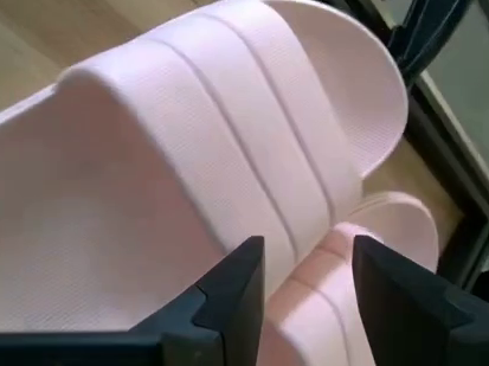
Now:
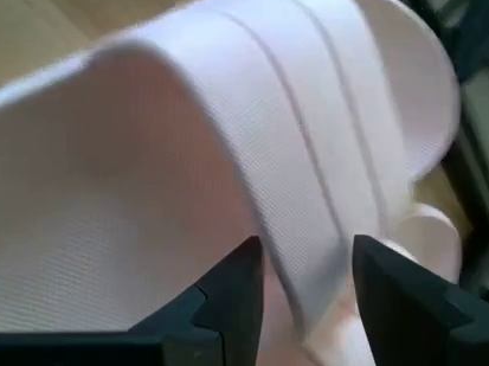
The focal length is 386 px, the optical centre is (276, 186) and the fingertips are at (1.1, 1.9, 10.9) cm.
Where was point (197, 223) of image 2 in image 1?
[168, 220]
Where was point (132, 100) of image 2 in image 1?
[97, 115]
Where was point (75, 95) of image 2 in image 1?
[50, 115]
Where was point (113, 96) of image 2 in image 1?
[81, 113]
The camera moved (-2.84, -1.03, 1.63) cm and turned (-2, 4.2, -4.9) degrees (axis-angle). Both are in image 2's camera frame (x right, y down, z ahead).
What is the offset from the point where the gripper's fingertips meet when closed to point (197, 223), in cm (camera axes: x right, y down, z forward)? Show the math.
Match in image 1: (168, 220)
Lens distortion: small
Without the rotation = (168, 220) rotated by (2, -4.2, 4.9) degrees = (135, 196)
Shift in x = 135 - 197 = -62 px
Pixels from centre = 135 - 276 = -141 px
Depth = (focal length · move right - pixels from centre · move ahead) / shift = (386 · (-2.84) - (-141) · 1.63) / (-62) = (-1096.24 - (-229.83)) / (-62) = -866.41 / (-62) = 14.0 cm
Right of the camera = (x - centre x) · depth / focal length = (197 - 276) · 14.0 / 386 = -2.9 cm
Down from the camera = (y - centre y) · depth / focal length = (223 - 186) · 14.0 / 386 = 1.3 cm
From the fingertips = (right, down, depth) - fingertips = (-2.9, 1.3, 14.0) - (1.1, 1.9, 10.9) = (-4.0, -0.6, 3.1) cm
Would the fingertips close on that exact spot? no
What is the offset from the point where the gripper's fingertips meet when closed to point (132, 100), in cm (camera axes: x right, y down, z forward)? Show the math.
Match in image 1: (97, 115)
Lens distortion: small
Without the rotation = (97, 115) rotated by (2, -4.2, 4.9) degrees = (68, 81)
Shift in x = 68 - 132 = -64 px
Pixels from centre = 68 - 276 = -208 px
Depth = (focal length · move right - pixels from centre · move ahead) / shift = (386 · (-2.84) - (-208) · 1.63) / (-64) = (-1096.24 - (-339.04)) / (-64) = -757.2 / (-64) = 11.8 cm
Right of the camera = (x - centre x) · depth / focal length = (132 - 276) · 11.8 / 386 = -4.4 cm
Down from the camera = (y - centre y) · depth / focal length = (100 - 186) · 11.8 / 386 = -2.6 cm
From the fingertips = (right, down, depth) - fingertips = (-4.4, -2.6, 11.8) - (1.1, 1.9, 10.9) = (-5.5, -4.5, 0.9) cm
Would the fingertips close on that exact spot? no
